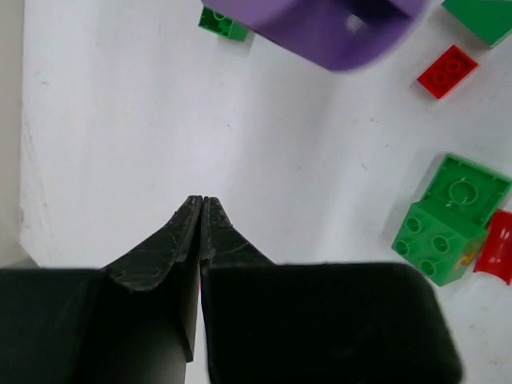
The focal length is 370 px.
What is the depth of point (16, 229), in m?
0.616
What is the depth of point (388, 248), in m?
0.230
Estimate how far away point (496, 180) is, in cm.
18.3
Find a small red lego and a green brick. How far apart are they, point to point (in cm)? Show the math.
Small red lego: pixel (453, 67), depth ≈ 18.7 cm
Green brick: pixel (436, 240), depth ≈ 18.1 cm
Difference in the image plane ≈ 8.9 cm
Depth difference = 18.7 - 18.1 = 0.6 cm
Distance = sqrt(difference in the image plane^2 + depth difference^2) = sqrt(8.9^2 + 0.6^2) = 8.9 cm
